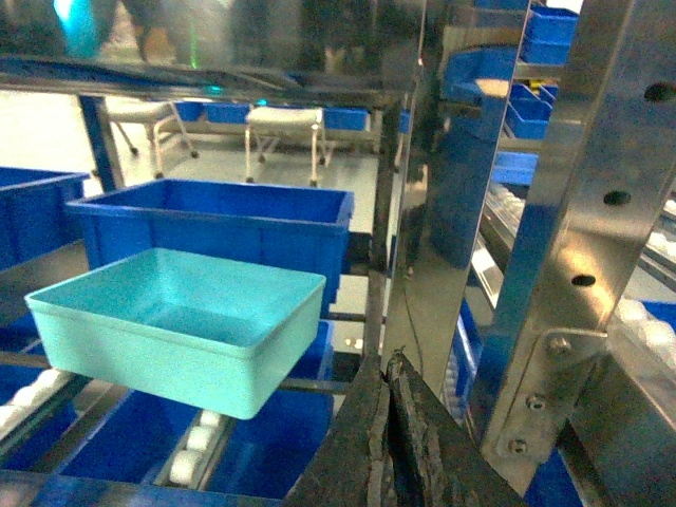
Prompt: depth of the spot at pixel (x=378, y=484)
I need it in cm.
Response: Around 7.2 centimeters

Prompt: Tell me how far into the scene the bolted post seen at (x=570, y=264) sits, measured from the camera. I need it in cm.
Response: Around 23.4 centimeters

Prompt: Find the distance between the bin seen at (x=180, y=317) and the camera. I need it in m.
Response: Around 0.712 meters

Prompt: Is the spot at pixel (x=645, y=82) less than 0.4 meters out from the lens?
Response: Yes

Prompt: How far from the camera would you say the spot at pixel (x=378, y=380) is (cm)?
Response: Around 8.5 centimeters

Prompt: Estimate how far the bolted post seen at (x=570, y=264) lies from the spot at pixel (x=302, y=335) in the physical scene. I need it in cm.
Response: Around 41.3 centimeters

